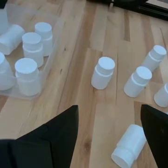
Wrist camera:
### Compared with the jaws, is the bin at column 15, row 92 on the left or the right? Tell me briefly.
The lateral correction needed for the bin at column 15, row 92 is to the left.

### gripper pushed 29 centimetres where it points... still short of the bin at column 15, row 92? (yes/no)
no

